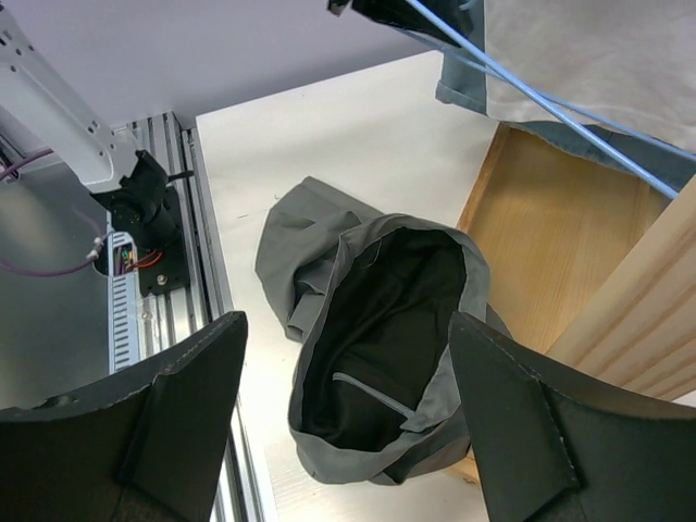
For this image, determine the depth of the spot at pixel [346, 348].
44.0cm

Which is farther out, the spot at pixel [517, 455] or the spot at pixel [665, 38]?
The spot at pixel [665, 38]

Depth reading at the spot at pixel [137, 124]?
81.2cm

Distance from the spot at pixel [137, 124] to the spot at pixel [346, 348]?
65.6cm

